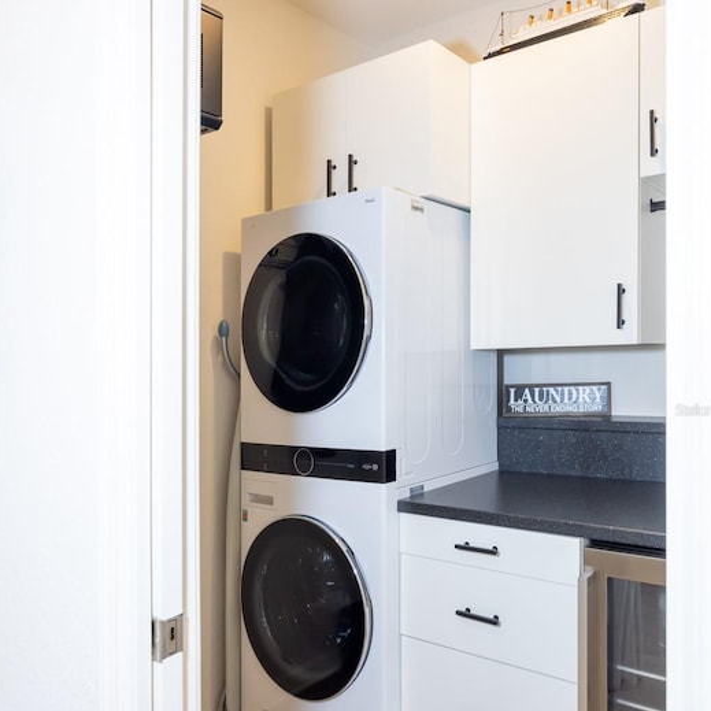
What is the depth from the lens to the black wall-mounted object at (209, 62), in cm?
220.9
